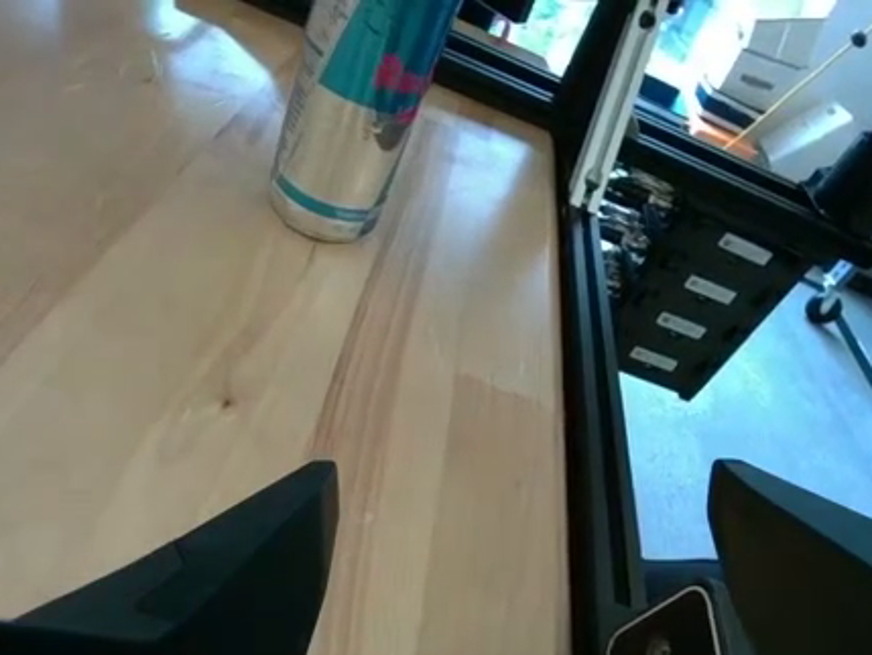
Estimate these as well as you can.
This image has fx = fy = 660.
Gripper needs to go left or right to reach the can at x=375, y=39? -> Going by the photo, left.
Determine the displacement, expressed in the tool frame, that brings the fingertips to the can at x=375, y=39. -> Move 41 mm left, 89 mm up and 178 mm forward.
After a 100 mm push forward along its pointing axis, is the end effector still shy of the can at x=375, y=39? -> yes
